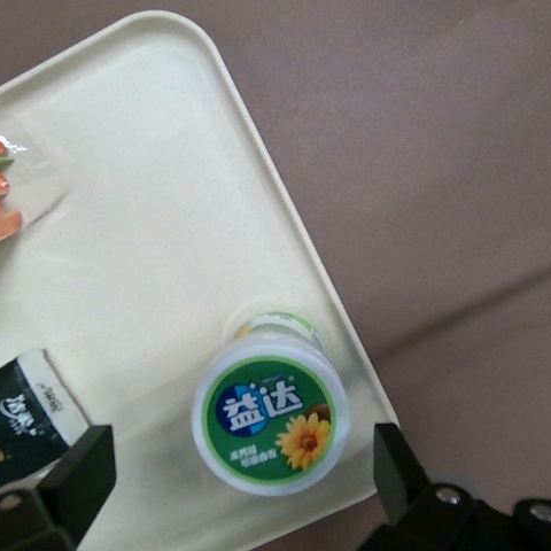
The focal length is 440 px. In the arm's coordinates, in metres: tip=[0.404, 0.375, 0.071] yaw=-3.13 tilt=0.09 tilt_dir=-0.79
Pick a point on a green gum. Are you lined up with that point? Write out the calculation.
Green gum: pixel (272, 420)
Where the gripper would land: (248, 428)
Offset right in the picture ≈ 0.009 m
Offset up in the picture ≈ 0.005 m
Picture right, in the arm's axes = (cos(yaw), sin(yaw)) = (cos(-3.13), sin(-3.13)) = (-1.000, -0.012)
Picture up, in the arm's axes = (-sin(yaw), cos(yaw)) = (0.012, -1.000)
Move = offset right * picture right + offset up * picture up = 0.009 * (-1.000, -0.012) + 0.005 * (0.012, -1.000) = (-0.009, -0.005) m
Goal = tip + move = (0.404, 0.375) + (-0.009, -0.005) = (0.395, 0.370) m
Distance to move = sqrt((-0.009)^2 + (-0.005)^2) = 0.010 m
Lined up (within 0.02 m)? 0.010 < 0.02, so yes
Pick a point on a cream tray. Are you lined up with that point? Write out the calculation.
Cream tray: pixel (156, 217)
Where the gripper would land: (248, 428)
Offset right in the picture ≈ -0.056 m
Offset up in the picture ≈ 0.081 m
Picture right, in the arm's axes = (cos(yaw), sin(yaw)) = (cos(-3.13), sin(-3.13)) = (-1.000, -0.012)
Picture up, in the arm's axes = (-sin(yaw), cos(yaw)) = (0.012, -1.000)
Move = offset right * picture right + offset up * picture up = -0.056 * (-1.000, -0.012) + 0.081 * (0.012, -1.000) = (0.057, -0.080) m
Goal = tip + move = (0.404, 0.375) + (0.057, -0.080) = (0.461, 0.295) m
Distance to move = sqrt(0.057^2 + (-0.080)^2) = 0.098 m
Lined up (within 0.02 m)? 0.098 >= 0.02, so no
